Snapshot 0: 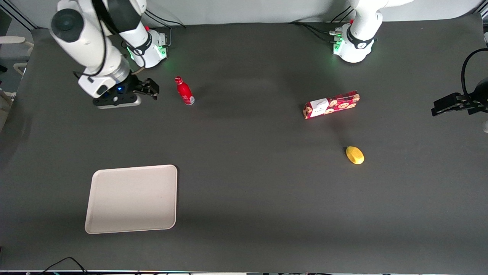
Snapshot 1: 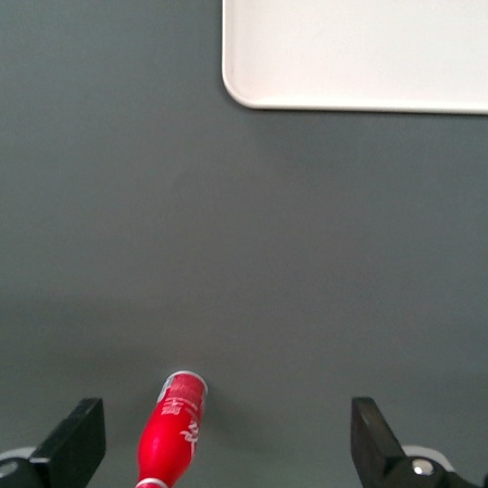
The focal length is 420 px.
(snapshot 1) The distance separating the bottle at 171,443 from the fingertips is 0.246 m.
